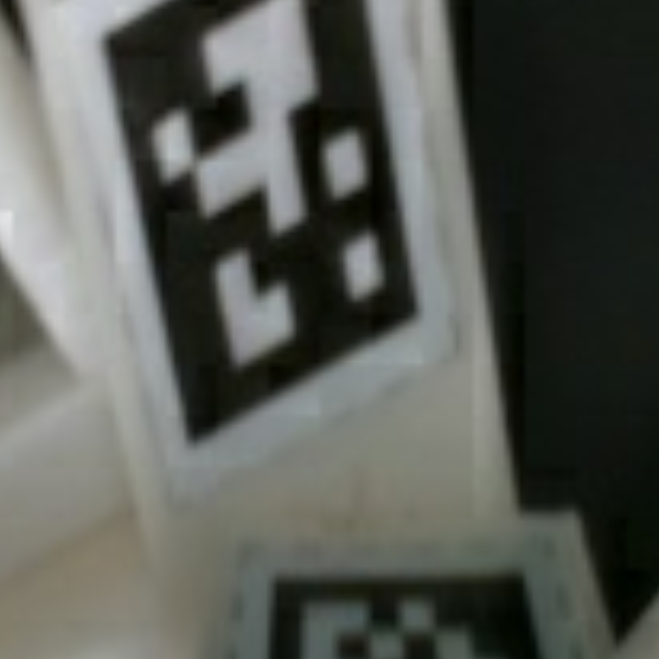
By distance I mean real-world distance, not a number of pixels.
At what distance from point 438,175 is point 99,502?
0.119ft

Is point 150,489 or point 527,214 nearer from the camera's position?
point 150,489

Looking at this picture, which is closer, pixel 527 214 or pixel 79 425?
pixel 79 425

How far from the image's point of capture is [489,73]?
0.178 m

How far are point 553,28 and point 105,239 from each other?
0.375 ft

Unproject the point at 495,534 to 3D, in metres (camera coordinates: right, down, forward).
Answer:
(0.014, 0.010, 0.083)

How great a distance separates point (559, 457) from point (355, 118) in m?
0.122

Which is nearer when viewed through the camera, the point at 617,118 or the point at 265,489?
the point at 265,489

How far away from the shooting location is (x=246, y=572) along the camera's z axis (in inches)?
3.21

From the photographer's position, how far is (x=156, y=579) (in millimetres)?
87

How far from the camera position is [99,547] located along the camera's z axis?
3.64 inches

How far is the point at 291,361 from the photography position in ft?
0.274

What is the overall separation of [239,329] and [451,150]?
1.9 cm

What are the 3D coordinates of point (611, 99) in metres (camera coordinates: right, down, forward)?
(0.050, -0.023, 0.179)

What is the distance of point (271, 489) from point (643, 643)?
0.133 metres

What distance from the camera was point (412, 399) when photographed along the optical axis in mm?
84

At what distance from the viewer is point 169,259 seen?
0.268 feet

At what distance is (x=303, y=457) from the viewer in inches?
3.34

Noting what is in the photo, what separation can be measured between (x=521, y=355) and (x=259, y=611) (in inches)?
4.73

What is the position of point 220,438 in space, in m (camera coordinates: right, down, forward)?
(-0.009, 0.005, 0.084)

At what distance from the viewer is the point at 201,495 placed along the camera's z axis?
85mm
